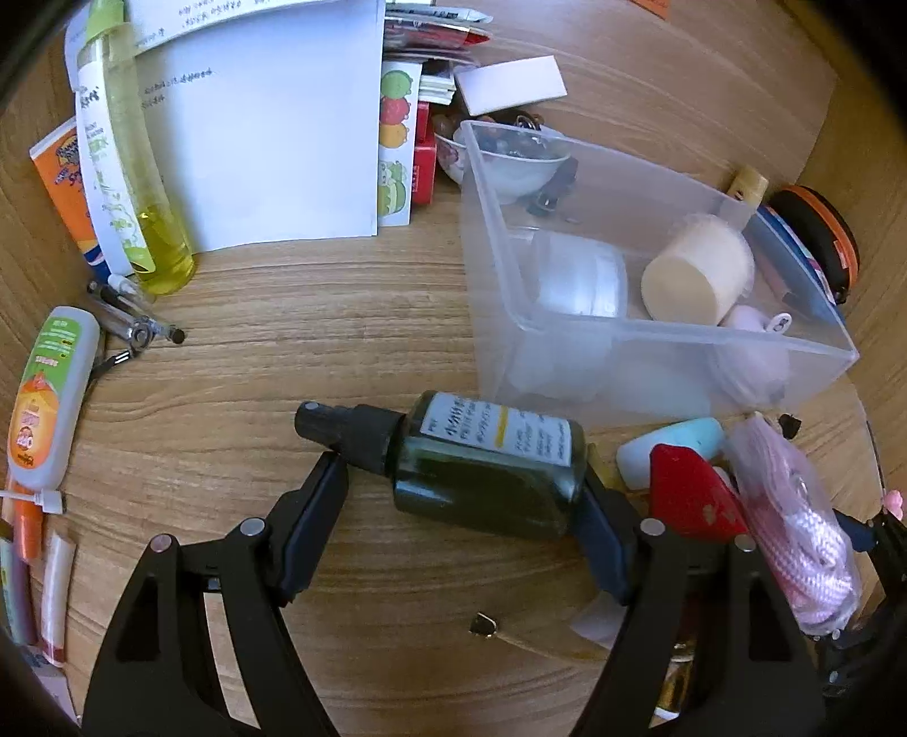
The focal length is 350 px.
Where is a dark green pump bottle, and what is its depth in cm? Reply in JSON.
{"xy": [486, 466], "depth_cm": 9.1}
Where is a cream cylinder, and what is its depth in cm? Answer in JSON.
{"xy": [703, 270], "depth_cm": 14.3}
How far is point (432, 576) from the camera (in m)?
0.106
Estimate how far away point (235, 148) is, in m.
0.138
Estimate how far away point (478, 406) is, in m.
0.103
